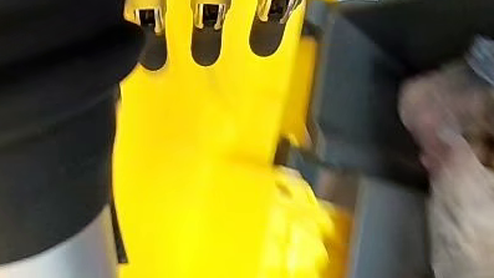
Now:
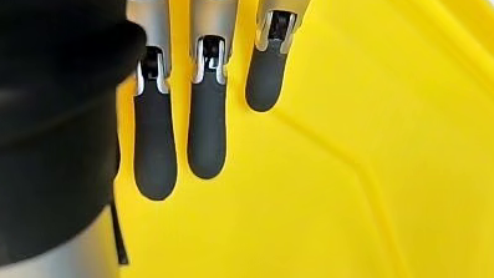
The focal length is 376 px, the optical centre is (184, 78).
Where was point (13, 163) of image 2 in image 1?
on the gripper
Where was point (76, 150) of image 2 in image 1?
on the gripper
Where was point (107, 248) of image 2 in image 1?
on the gripper
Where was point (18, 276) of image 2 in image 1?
on the gripper
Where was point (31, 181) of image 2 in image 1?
on the gripper
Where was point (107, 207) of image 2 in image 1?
on the gripper
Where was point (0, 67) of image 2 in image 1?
on the gripper
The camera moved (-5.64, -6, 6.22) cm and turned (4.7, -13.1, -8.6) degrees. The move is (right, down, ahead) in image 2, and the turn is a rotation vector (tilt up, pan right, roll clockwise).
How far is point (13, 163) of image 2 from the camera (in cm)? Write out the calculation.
Match in image 1: it moves with the camera, so can't triangulate
Estimated depth ≈ 5.0 cm
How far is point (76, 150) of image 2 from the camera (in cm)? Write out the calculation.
Match in image 1: it moves with the camera, so can't triangulate
Estimated depth ≈ 5.5 cm
